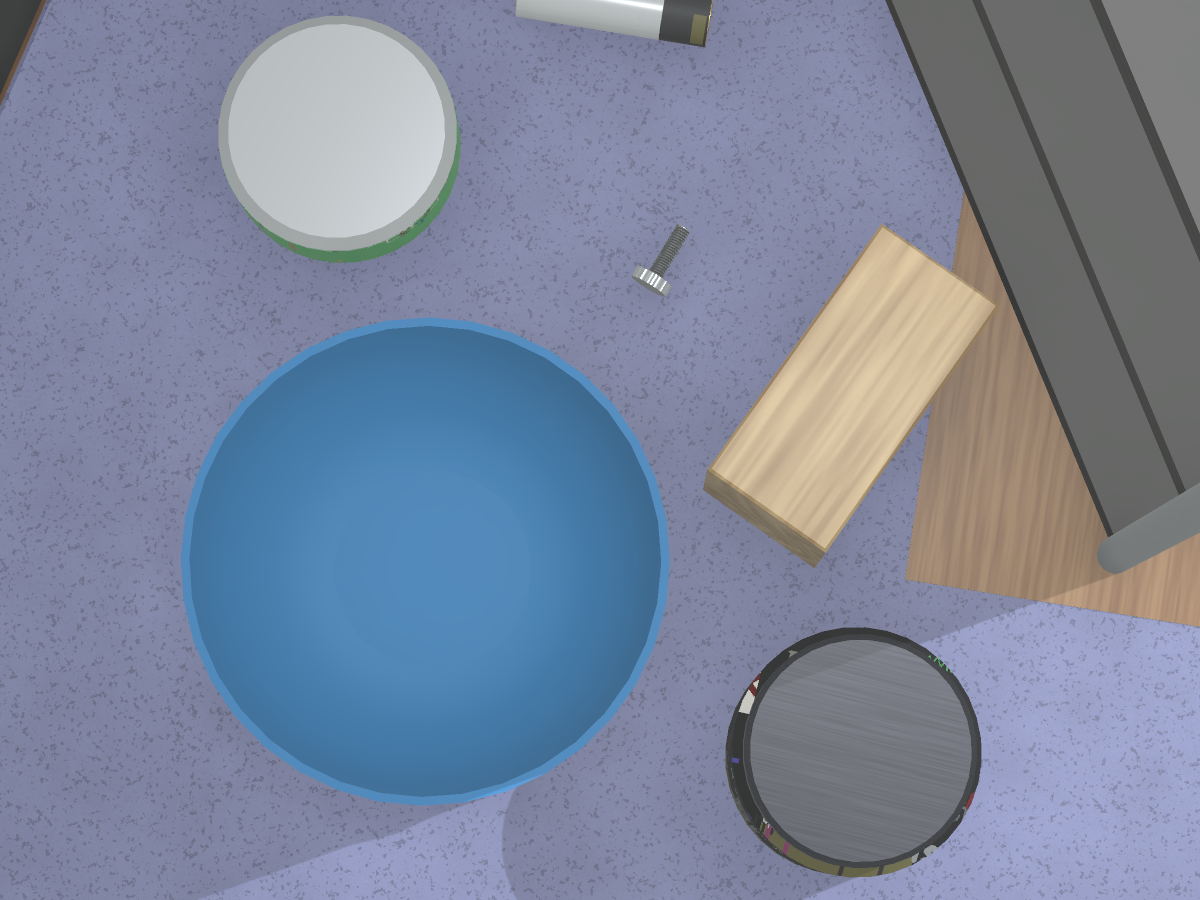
**Question:** Depth reading at the bowl @ (425, 561)?
A: 0.67 metres
B: 0.36 metres
C: 0.20 metres
D: 1.25 metres
**Answer:** D

**Question:** How far away from the viewer does the block @ (848, 395) sit?
A: 1.19 metres
B: 0.54 metres
**Answer:** A

**Question:** What's the z-distance of the can @ (339, 139) from the camera?
A: 1.24 metres
B: 2.70 metres
C: 5.90 metres
D: 12.88 metres
**Answer:** A

**Question:** distance from camera to the jar @ (854, 753)?
A: 1.14 metres
B: 0.33 metres
C: 0.61 metres
**Answer:** A

